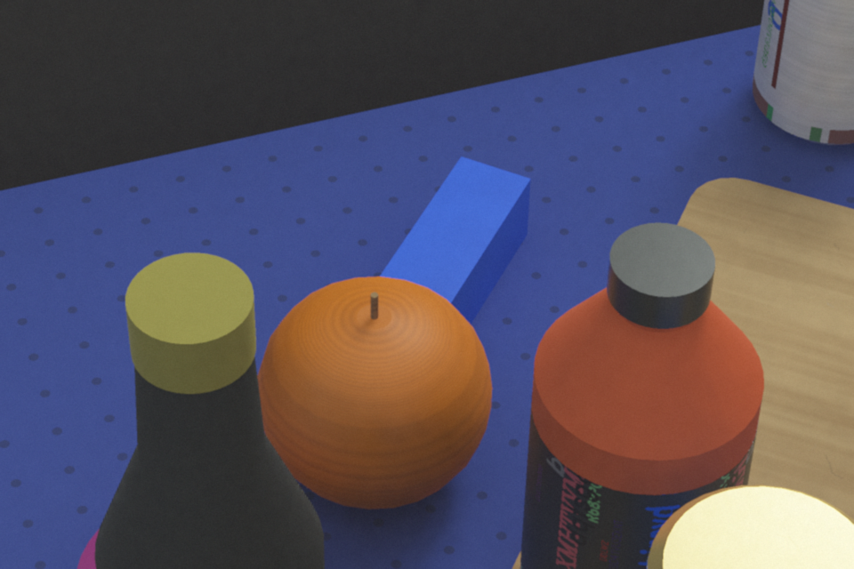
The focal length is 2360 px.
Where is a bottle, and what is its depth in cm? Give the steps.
Pixel: (636, 406)
Opposite edges: (532, 391), (760, 407)
Size in the image = sqrt((760 - 532)**2 + (407 - 391)**2) = 229 px
Physical size ~ 6.7 cm
Distance = focal length * physical size / size in the image = 2360 * 6.7 / 229 = 69.0 cm
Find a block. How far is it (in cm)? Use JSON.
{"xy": [466, 236], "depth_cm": 85.8}
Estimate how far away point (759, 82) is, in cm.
94.0
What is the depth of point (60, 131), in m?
1.075
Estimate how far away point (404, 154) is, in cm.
93.2
